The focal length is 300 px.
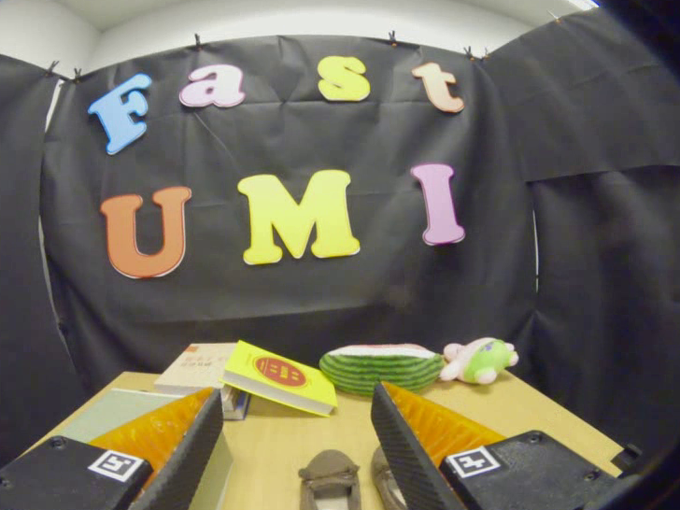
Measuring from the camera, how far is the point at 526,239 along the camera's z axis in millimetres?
909

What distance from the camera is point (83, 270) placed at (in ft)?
2.383

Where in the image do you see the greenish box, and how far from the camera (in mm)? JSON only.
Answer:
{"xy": [126, 412], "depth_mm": 315}

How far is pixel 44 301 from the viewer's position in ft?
2.136

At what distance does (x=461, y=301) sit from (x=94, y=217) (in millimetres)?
1266

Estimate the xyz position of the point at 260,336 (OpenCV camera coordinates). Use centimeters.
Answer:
(-23.4, 28.1, 84.7)

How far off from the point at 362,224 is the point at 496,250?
0.468m

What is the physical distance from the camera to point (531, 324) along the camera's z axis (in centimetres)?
91.8

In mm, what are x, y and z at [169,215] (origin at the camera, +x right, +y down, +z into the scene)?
(-509, -144, 798)

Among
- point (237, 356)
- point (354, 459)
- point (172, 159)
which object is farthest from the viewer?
point (172, 159)

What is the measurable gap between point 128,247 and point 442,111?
3.825ft

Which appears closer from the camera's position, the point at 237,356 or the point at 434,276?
the point at 237,356

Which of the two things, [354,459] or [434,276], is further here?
[434,276]

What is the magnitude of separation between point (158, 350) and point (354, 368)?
25.16 inches

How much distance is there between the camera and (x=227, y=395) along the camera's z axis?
525 mm

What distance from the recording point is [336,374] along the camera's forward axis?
0.657 m

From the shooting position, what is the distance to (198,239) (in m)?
0.815

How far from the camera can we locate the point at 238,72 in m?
0.788
